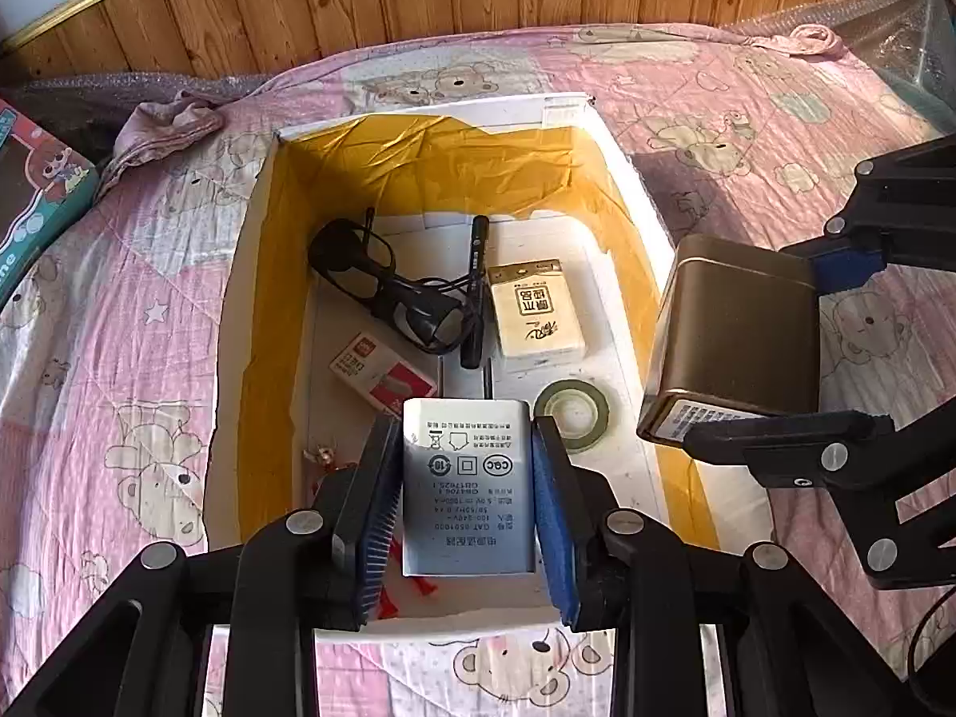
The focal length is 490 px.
Q1. Someone sharing the camera's viewpoint is told to glance toward the tin at pixel x=736, y=343. With 12 o'clock straight ahead, should they glance nearer 3 o'clock or 9 o'clock?
A1. 3 o'clock

Q2. Scanning the picture left to right like English text, which would you reach first, the tape roll or the red-and-white pack?
A2. The red-and-white pack

